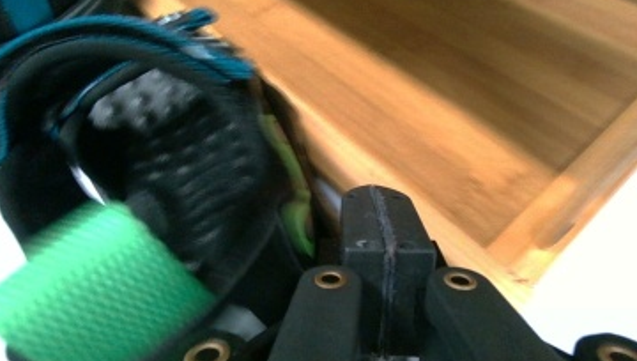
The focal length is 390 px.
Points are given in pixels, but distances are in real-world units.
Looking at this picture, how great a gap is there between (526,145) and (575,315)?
0.072 metres

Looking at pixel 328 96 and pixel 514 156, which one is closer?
pixel 514 156

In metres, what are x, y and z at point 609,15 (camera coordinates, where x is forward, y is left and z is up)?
(0.208, -0.162, 0.092)

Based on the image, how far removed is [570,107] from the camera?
17.5 centimetres

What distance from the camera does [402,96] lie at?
0.616ft

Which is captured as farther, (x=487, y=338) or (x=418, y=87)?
(x=418, y=87)

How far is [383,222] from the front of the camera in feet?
0.289

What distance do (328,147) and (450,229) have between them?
62 millimetres

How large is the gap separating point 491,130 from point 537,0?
0.109 m

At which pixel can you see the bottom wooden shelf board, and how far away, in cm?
(453, 128), 17.4 cm

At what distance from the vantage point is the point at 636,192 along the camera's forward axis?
0.496ft

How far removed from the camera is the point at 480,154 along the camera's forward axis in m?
0.164

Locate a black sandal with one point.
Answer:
(149,181)

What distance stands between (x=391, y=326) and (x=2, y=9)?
242mm

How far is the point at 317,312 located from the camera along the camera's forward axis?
0.201 feet

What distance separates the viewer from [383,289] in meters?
0.077

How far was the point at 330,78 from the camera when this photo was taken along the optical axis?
199 millimetres

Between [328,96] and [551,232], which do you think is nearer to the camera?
[551,232]

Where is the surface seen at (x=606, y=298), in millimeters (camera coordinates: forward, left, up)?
(132, -103, -42)
